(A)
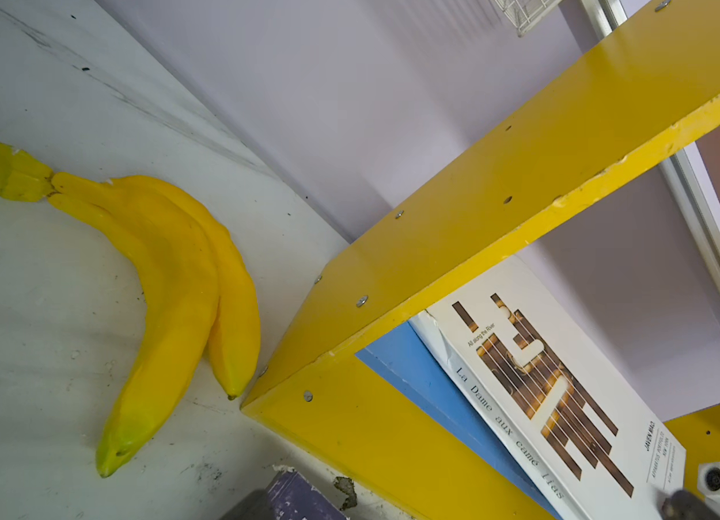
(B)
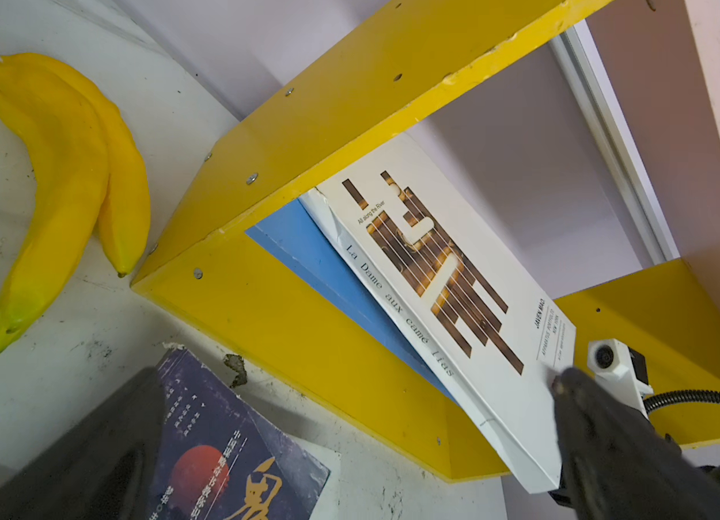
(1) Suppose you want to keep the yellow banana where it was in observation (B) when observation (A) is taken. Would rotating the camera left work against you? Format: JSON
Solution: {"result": "yes"}
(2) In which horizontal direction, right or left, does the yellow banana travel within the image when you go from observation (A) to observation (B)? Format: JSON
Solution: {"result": "left"}
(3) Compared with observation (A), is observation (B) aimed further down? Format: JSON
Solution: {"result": "yes"}
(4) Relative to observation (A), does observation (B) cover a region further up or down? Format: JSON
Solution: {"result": "down"}
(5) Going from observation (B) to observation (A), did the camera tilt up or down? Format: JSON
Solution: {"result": "up"}
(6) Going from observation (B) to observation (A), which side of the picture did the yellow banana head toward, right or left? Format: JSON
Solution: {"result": "right"}
